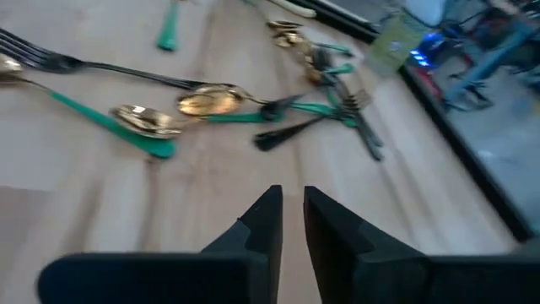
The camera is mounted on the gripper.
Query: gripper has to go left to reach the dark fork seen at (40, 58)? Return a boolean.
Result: true
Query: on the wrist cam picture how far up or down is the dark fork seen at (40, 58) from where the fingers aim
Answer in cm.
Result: up 4.8 cm
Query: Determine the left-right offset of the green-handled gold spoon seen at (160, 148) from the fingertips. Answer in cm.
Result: left 9.3 cm
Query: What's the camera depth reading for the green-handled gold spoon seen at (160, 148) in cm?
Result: 20.8 cm
